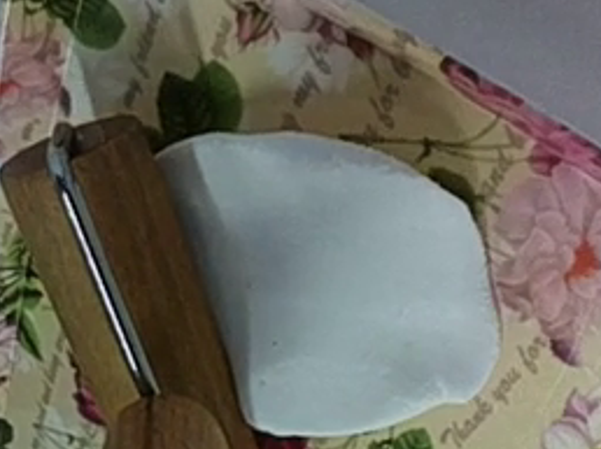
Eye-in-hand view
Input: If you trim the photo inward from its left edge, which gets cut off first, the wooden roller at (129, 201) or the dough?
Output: the wooden roller
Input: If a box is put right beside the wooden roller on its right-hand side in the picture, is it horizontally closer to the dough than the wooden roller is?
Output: yes
